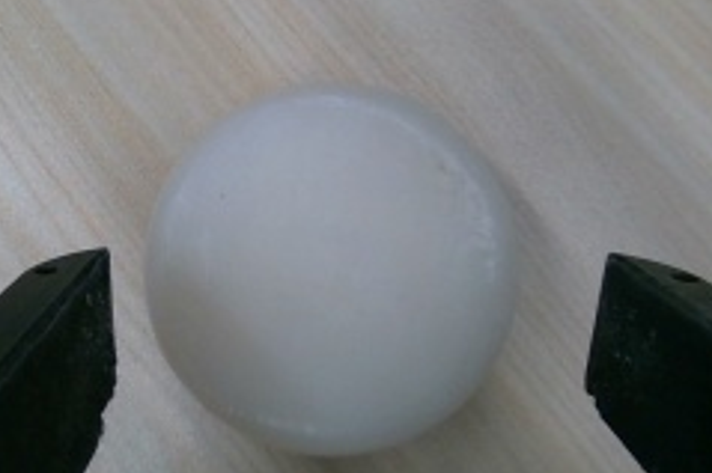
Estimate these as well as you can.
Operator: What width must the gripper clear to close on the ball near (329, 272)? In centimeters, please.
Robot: 6.3
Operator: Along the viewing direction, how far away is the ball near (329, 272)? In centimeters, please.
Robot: 10.8
